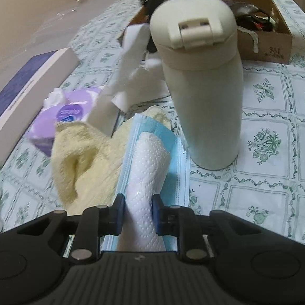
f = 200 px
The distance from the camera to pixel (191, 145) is 0.207 m.
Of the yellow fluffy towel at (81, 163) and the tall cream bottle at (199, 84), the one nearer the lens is the tall cream bottle.
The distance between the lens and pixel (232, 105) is 0.150 m.
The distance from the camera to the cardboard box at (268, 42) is 0.249 m.
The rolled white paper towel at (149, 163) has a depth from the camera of 0.160 m.
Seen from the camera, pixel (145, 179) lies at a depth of 0.152 m.
